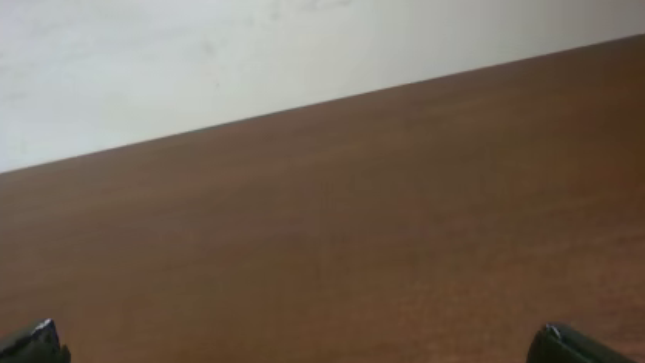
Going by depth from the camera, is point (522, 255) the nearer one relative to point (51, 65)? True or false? True.
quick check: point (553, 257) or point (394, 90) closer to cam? Point (553, 257) is nearer the lens.
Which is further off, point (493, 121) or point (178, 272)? Point (493, 121).
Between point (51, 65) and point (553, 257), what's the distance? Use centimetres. It comes to 56.1 centimetres.
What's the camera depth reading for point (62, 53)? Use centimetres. Around 56.7 centimetres.
